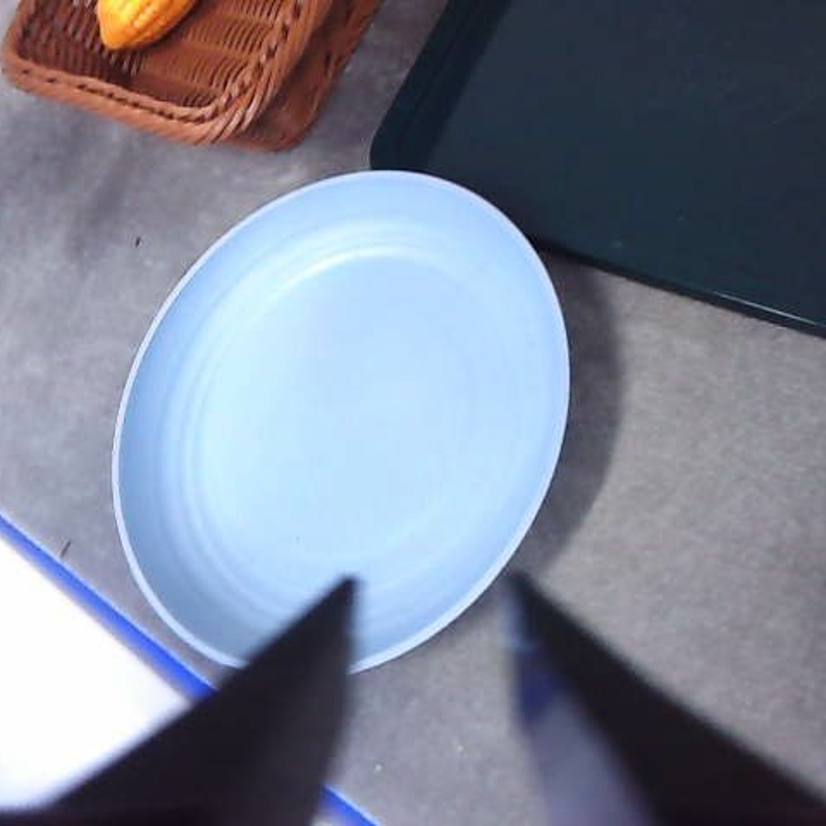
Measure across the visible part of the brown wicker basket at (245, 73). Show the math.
Actual size ≈ 16.6 cm
Edge pixels: (7, 74), (338, 74)
Size in the image = 338 − 7 = 331 px
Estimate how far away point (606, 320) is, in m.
0.282
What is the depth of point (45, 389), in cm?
40.0
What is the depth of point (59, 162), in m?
0.455
